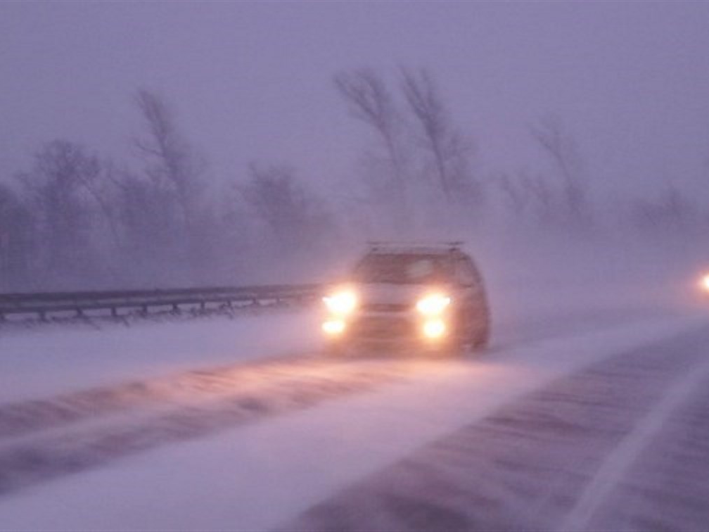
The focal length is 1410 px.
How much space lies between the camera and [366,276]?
2370cm

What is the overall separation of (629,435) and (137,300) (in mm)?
20686

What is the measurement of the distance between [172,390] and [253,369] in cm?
303

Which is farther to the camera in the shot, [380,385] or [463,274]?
[463,274]

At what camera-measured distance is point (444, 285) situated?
75.4 feet

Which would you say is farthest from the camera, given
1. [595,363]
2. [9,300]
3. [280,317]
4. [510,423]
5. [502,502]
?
[280,317]

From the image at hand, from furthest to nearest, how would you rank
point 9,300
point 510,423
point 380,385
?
point 9,300, point 380,385, point 510,423

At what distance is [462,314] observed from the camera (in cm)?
2303

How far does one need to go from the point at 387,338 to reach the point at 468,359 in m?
1.36

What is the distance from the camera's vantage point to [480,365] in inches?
844

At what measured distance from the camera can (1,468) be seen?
11.5m

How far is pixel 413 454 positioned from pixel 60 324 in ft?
61.0

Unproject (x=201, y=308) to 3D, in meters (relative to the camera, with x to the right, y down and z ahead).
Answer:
(-3.79, 1.06, 34.93)

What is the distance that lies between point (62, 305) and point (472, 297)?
10.7 metres

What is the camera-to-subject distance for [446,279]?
76.5 feet

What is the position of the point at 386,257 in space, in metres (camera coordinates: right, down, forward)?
(0.55, -0.15, 24.15)

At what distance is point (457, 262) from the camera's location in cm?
2423

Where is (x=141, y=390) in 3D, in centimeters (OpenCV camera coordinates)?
(-259, 151, 1718)

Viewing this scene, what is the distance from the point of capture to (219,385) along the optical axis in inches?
697

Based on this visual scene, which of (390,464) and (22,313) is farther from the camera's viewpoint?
(22,313)

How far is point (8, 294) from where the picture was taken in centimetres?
3004

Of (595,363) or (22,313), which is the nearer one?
(595,363)

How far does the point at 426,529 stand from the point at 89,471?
3.36m
